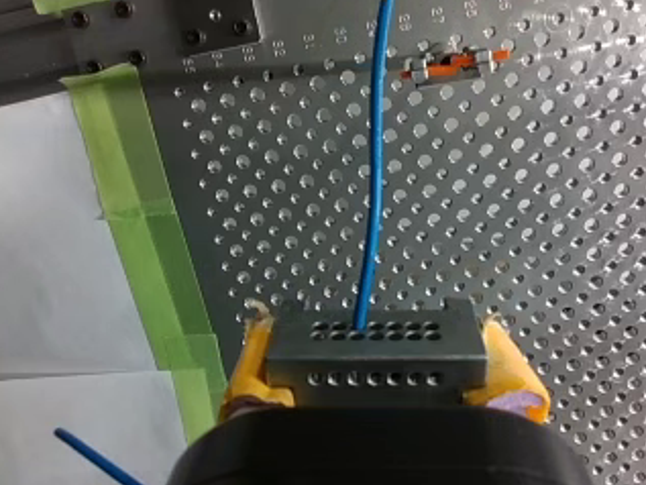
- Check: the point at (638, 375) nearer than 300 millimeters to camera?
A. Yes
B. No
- B. No
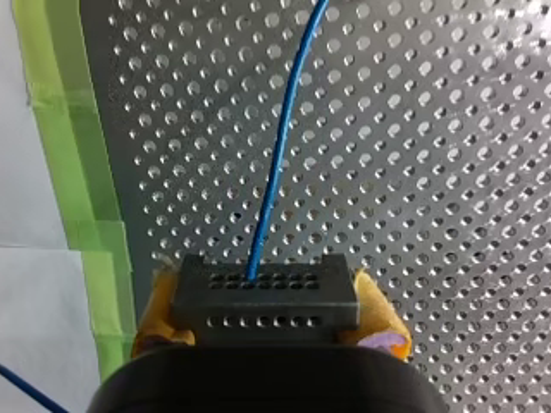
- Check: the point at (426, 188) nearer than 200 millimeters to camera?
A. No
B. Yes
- A. No
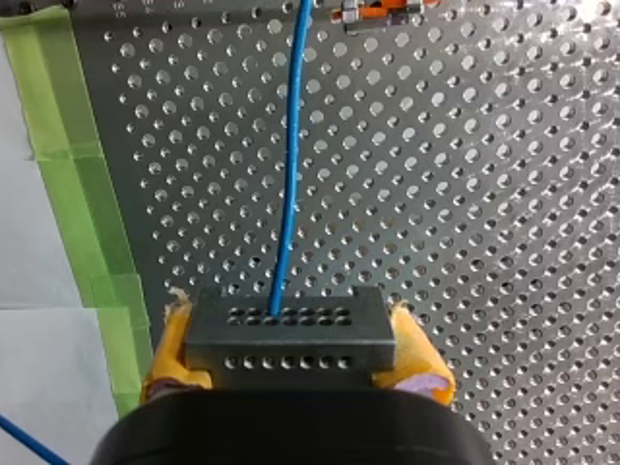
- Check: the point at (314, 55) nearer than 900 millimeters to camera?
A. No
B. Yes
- B. Yes
